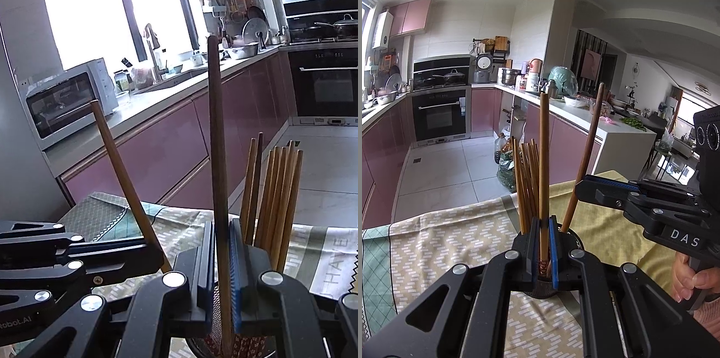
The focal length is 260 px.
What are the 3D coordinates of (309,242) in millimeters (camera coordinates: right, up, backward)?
(172, -88, -316)

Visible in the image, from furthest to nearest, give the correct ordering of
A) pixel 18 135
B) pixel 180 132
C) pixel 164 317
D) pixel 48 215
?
pixel 180 132, pixel 48 215, pixel 18 135, pixel 164 317

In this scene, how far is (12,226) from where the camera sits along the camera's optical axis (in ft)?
0.524

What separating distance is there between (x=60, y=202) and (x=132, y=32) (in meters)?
1.508

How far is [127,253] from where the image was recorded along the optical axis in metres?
0.134

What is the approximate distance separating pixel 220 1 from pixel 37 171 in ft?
7.957

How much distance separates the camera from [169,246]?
410mm

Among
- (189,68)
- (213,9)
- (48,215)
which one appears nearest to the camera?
(48,215)

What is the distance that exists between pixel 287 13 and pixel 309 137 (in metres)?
1.345

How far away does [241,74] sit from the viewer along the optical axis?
1582mm

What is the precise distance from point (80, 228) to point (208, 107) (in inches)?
38.40

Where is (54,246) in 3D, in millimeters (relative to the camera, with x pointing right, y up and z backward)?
(-78, -42, -147)

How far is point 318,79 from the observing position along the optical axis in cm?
195.7

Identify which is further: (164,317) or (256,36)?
(256,36)

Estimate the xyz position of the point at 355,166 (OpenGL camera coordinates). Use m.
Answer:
(1.215, 0.078, -1.529)

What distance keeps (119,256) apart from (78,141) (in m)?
0.807

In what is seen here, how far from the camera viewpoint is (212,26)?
6.978 feet

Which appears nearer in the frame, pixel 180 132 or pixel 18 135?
pixel 18 135

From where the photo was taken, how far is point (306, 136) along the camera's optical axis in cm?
210.0

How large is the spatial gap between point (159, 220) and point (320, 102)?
221.0 centimetres

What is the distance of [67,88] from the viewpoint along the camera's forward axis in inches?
35.62

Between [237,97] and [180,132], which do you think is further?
[237,97]

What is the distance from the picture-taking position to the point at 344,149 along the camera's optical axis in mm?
1736
